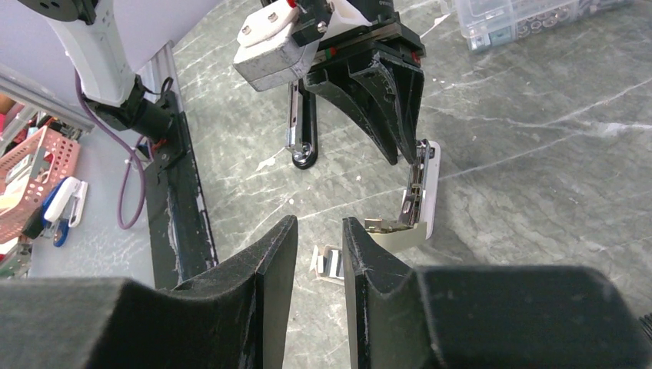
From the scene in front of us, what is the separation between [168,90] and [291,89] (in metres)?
0.35

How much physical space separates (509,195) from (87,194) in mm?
812

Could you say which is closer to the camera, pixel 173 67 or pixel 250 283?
pixel 250 283

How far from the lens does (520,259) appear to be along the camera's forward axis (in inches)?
11.01

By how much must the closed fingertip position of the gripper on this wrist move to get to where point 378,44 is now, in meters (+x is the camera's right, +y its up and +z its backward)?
(0.036, 0.107, -0.064)

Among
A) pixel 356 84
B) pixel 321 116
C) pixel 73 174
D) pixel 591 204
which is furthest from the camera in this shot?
pixel 73 174

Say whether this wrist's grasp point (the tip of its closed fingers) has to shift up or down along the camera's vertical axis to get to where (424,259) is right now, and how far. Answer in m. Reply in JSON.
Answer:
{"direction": "down", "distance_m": 0.055}

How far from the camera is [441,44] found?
403mm

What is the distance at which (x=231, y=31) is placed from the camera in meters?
0.68

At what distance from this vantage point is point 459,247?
0.31 meters

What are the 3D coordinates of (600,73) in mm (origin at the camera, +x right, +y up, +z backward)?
(246, 101, -303)

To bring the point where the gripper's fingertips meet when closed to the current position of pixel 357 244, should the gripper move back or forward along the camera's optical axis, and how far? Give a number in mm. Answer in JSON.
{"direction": "back", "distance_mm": 43}

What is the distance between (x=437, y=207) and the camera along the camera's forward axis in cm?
33.2

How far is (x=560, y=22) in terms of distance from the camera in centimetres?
33.4

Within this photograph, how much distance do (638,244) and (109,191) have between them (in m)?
0.81

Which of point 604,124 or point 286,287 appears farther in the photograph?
point 604,124

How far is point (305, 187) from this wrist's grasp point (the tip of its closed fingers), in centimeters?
27.7

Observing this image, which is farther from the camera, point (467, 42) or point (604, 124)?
point (467, 42)

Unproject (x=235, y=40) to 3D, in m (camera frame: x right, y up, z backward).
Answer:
(-0.190, 0.281, -0.656)

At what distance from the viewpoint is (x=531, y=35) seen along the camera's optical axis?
35.0 cm

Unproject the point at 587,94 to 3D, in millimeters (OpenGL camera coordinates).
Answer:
(234, 81, -301)

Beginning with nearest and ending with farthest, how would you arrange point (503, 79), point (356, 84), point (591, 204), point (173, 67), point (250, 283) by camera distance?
point (250, 283)
point (356, 84)
point (591, 204)
point (503, 79)
point (173, 67)

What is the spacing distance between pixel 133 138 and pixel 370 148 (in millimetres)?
564

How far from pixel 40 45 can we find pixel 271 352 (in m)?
0.94

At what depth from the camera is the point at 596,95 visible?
11.72 inches

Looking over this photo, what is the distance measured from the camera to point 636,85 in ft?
0.94

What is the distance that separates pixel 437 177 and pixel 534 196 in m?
0.09
